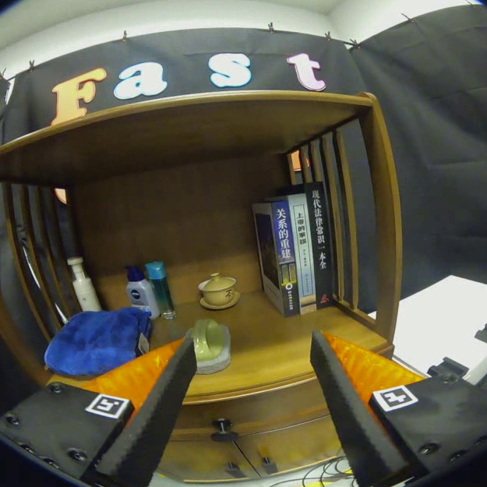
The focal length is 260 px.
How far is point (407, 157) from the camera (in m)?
1.047
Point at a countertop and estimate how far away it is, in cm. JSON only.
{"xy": [281, 344], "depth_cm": 37.7}
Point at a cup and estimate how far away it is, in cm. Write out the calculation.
Location: (219, 290)
Endpoints: (199, 291), (238, 291)
Size in pixels = 238 - 199 = 39 px
True size ~ 8.3 cm
Depth = focal length * true size / size in pixels = 260 * 8.3 / 39 = 55.3 cm
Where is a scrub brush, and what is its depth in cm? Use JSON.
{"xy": [211, 343], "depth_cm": 35.5}
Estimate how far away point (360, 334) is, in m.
0.359
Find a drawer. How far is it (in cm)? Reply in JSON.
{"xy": [243, 412], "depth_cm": 26.7}
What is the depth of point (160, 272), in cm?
50.3
